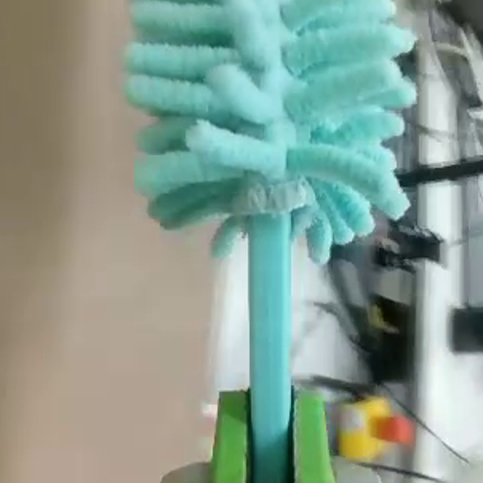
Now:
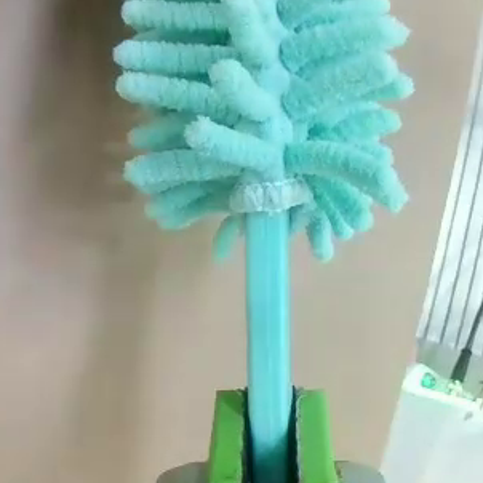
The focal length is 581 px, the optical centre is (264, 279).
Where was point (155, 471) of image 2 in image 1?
out of view
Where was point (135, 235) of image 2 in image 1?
out of view
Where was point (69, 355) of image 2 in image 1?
out of view
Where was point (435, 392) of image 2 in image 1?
hidden
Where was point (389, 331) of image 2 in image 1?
[180, 399]
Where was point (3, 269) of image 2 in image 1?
out of view
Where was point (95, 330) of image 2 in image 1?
out of view
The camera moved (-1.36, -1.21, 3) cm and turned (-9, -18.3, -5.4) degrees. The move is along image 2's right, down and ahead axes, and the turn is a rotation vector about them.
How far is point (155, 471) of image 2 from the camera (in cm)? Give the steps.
Match in image 1: out of view, so can't triangulate
Depth by eye ≈ 24.7 cm
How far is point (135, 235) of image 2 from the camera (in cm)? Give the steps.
Match in image 1: out of view, so can't triangulate
Depth by eye ≈ 23.1 cm
